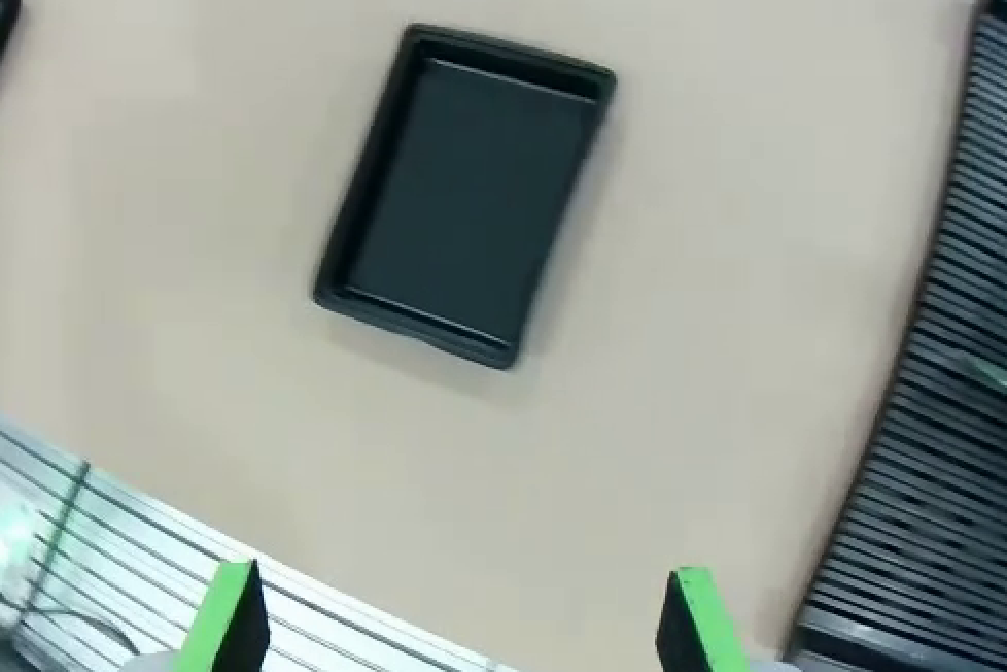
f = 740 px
Input: Is the gripper opening of 6 centimeters too narrow to fit around the empty tray at (464, 194)?
Options: No | Yes
Output: Yes
Input: Taking the empty tray at (464, 194) as reference, does the long black slotted rack at (999, 273) lie to the right or left of it in the picture?
Options: right | left
Output: right
